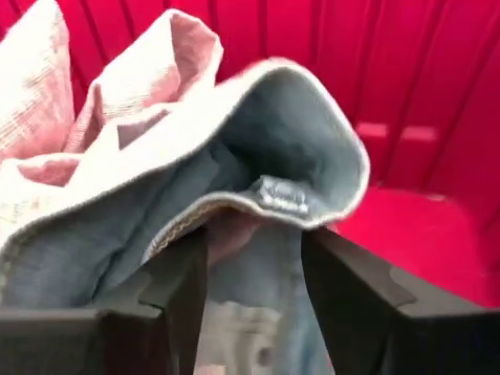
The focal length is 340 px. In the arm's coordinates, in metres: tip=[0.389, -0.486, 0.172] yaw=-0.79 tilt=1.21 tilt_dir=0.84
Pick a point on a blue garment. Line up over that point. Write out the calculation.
Blue garment: at (290, 134)
Spot straight below the gripper: (249, 243)
Gap right in the image ≈ 0.015 m
Gap up in the image ≈ 0.014 m
Image right, in the arm's axes = (cos(yaw), sin(yaw)) = (cos(-0.79), sin(-0.79)) = (0.704, -0.710)
Image up, in the arm's axes = (-sin(yaw), cos(yaw)) = (0.710, 0.704)
Move = gap right × image right + gap up × image up = 0.015 × (0.704, -0.710) + 0.014 × (0.710, 0.704) = (0.020, -0.001) m
Target = tip + move = (0.389, -0.486) + (0.020, -0.001) = (0.409, -0.487) m
Distance to move = √(0.020² + (-0.001)²) = 0.02002 m
Already lined up (within 0.02 m)? 0.02002 ≥ 0.02, so no
